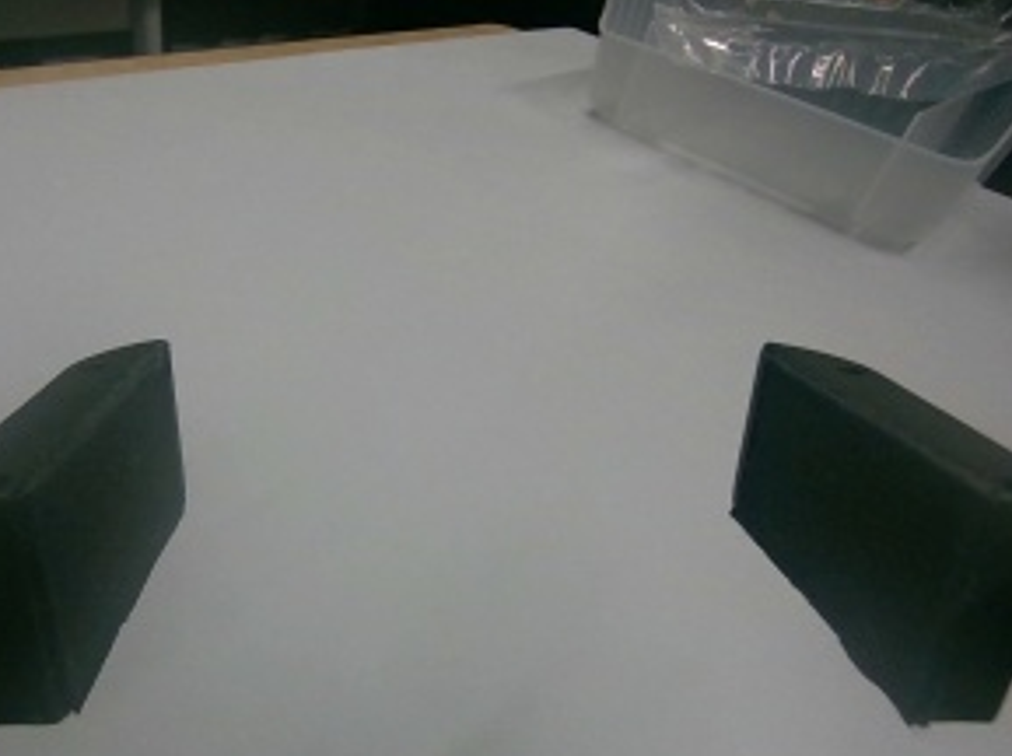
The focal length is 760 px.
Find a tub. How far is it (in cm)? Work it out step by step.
Position in the image: (810, 148)
Endpoints: (594, 96), (1007, 151)
Apparent size = sqrt((1007 - 594)^2 + (151 - 96)^2) = 417 px
Actual size: about 21.8 cm
Depth = focal length * actual size / apparent size = 760 * 21.8 / 417 = 39.7 cm
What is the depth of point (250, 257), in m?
0.289
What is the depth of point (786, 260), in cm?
37.7
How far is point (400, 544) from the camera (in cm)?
19.7
